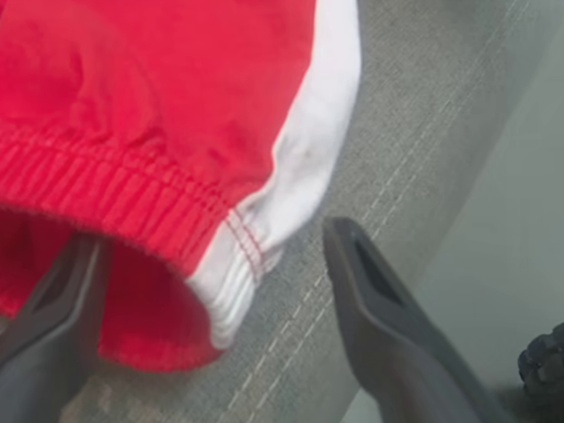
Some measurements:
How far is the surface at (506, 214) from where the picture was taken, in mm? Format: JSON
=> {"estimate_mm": 609}
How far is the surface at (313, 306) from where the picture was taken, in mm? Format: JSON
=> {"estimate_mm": 157}
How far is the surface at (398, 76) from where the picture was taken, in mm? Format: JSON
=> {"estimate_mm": 214}
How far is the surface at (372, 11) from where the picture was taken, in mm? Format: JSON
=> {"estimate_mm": 226}
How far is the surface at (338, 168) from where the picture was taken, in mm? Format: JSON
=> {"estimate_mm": 178}
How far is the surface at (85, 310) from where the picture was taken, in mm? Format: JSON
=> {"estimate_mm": 81}
